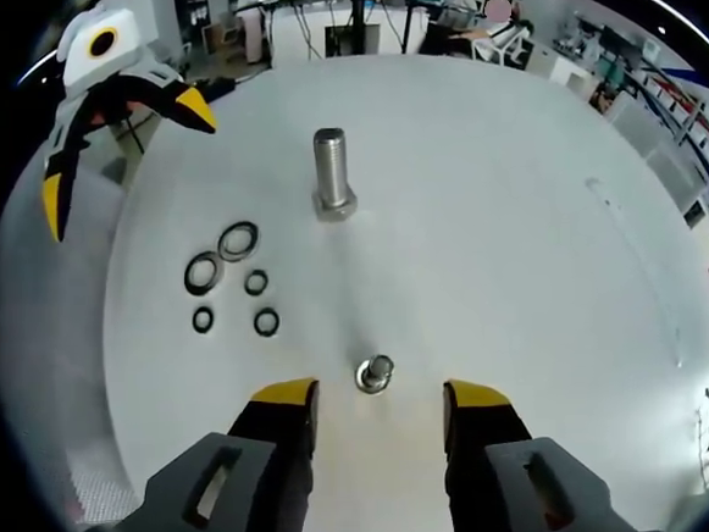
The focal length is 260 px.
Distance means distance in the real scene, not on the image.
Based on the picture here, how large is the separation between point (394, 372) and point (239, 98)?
416 millimetres

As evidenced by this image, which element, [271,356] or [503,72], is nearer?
[271,356]

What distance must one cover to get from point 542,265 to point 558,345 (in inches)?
2.62

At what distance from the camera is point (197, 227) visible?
0.188 metres

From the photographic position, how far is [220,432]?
11.7 centimetres

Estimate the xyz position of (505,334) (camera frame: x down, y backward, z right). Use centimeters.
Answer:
(4.5, -14.4, 9.8)

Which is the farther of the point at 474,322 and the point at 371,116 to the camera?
the point at 371,116

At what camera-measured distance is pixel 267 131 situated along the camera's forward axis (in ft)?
0.824

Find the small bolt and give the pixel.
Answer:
(375, 372)

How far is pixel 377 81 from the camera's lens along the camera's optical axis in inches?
12.56

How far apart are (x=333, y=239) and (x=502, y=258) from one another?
125 mm

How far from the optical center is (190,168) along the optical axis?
22.7 cm

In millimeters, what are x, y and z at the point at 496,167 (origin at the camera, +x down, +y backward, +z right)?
(-101, -221, 142)

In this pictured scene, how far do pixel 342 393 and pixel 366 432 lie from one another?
0.087 ft

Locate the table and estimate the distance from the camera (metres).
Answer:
(519,216), 0.191 metres

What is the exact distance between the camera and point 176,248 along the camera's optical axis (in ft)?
0.587

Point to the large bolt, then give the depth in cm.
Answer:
(331, 175), 15.5 cm

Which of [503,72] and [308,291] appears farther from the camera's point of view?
[503,72]

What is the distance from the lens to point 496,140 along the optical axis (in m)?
0.247

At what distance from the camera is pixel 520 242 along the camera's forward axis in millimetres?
178
